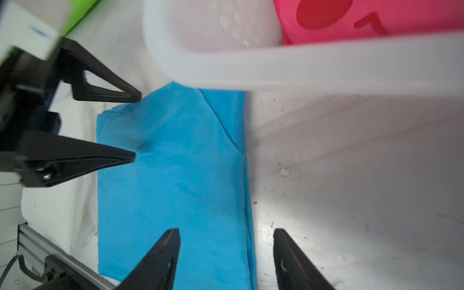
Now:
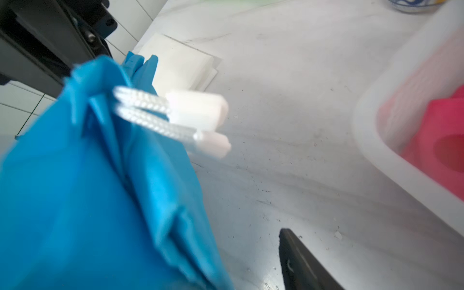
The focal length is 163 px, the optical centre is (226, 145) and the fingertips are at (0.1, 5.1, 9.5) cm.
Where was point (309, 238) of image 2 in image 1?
[263, 197]
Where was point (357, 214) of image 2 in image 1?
[286, 137]
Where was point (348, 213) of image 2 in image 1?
[279, 143]
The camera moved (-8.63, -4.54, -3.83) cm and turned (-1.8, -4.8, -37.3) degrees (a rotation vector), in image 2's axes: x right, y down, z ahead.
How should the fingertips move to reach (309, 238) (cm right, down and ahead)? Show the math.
Same point in image 1: (263, 197)
Lens distortion: small
Corrected for the turn = (263, 197) rotated by (1.8, 4.8, 37.3) degrees = (238, 208)
Shift in x = 238 - 309 = -71 px
Pixels from centre = 238 - 226 = 12 px
Depth = (focal length * move right - pixels from centre * move ahead) / shift = (163 * (-8.63) - 12 * (-3.83)) / (-71) = (-1406.69 - (-45.96)) / (-71) = -1360.73 / (-71) = 19.2 cm
Right of the camera: about 9.8 cm
Down from the camera: about 10.3 cm
From the fingertips = (right, down, depth) - fingertips = (9.8, 10.3, 19.2) - (0.1, 5.1, 9.5) = (9.7, 5.2, 9.7) cm
Is that point where the fingertips would close? no
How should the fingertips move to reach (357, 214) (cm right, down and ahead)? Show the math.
Same point in image 1: (286, 137)
Lens distortion: small
Corrected for the turn = (286, 137) rotated by (1.8, 4.8, 37.3) degrees = (295, 176)
Shift in x = 295 - 357 = -62 px
Pixels from centre = 295 - 226 = 69 px
Depth = (focal length * move right - pixels from centre * move ahead) / shift = (163 * (-8.63) - 69 * (-3.83)) / (-62) = (-1406.69 - (-264.27)) / (-62) = -1142.42 / (-62) = 18.4 cm
Right of the camera: about 14.8 cm
Down from the camera: about 7.4 cm
From the fingertips = (right, down, depth) - fingertips = (14.8, 7.4, 18.4) - (0.1, 5.1, 9.5) = (14.7, 2.3, 8.9) cm
Is that point where the fingertips would close? no
